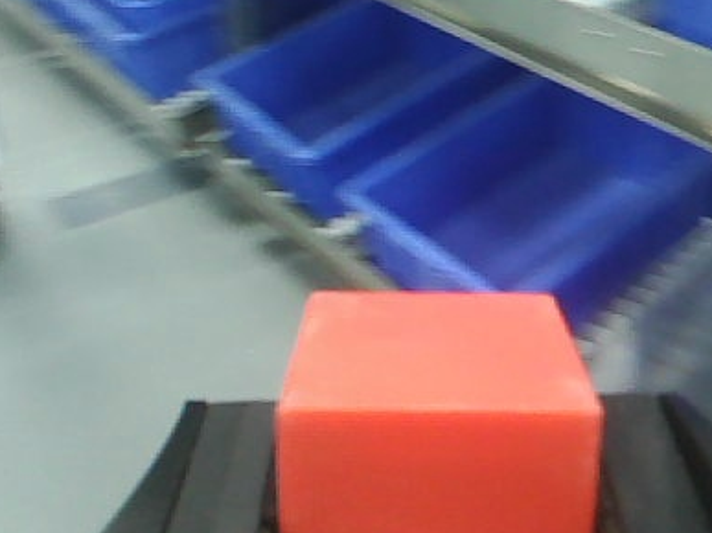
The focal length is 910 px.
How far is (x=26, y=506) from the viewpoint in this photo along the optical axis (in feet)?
3.894

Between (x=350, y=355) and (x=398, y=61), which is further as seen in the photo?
(x=398, y=61)

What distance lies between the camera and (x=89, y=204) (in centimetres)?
192.5

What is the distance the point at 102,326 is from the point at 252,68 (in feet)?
1.670

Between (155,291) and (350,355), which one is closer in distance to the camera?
(350,355)

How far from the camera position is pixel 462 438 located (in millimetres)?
94

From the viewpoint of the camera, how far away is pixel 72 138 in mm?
2193

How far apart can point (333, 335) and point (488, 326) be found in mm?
20

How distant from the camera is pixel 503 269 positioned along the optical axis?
144.3cm

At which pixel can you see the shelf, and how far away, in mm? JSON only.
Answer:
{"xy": [578, 26], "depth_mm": 878}

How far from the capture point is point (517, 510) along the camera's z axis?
97mm

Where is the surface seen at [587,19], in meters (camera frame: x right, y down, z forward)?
(0.227, -0.243, 0.865)

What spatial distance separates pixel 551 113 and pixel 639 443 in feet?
4.980

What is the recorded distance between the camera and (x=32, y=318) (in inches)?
62.64

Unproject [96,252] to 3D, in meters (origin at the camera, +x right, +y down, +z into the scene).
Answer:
(-0.489, -0.028, 1.777)

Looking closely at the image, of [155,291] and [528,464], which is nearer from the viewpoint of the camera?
[528,464]

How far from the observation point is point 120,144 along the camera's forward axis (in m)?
2.149

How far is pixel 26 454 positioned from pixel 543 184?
3.034ft

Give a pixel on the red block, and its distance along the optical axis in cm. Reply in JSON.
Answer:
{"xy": [436, 486], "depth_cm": 9.6}
